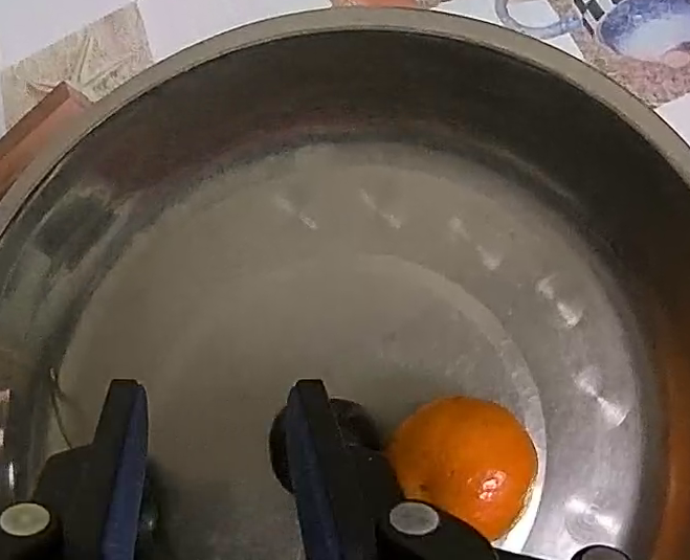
| the spot at x=109, y=99 observed depth | 17.1cm |
| closest to lens, the spot at x=400, y=286 or the spot at x=364, y=494 | the spot at x=364, y=494 |
| point-to-point distance the spot at x=364, y=494–the spot at x=474, y=36 | 11.8cm |
